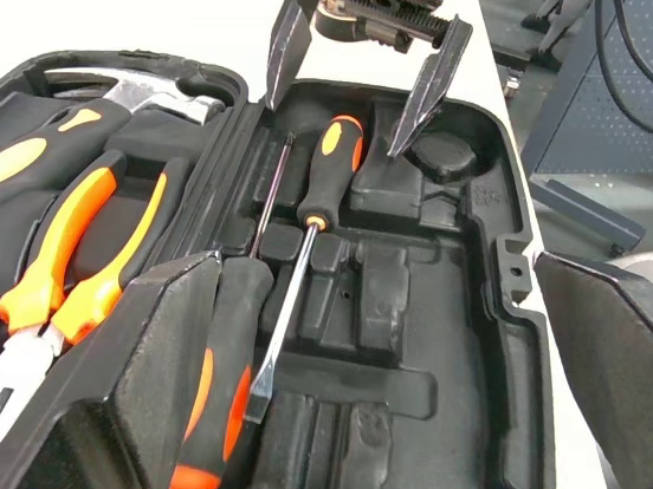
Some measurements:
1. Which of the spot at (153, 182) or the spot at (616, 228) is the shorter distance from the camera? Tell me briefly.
Should be the spot at (153, 182).
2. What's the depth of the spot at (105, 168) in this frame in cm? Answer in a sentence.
It's 22.6 cm away.
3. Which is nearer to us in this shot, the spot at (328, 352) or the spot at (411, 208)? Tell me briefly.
The spot at (328, 352), I think.
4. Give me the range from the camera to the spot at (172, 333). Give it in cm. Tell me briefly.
Estimated at 7.5 cm.
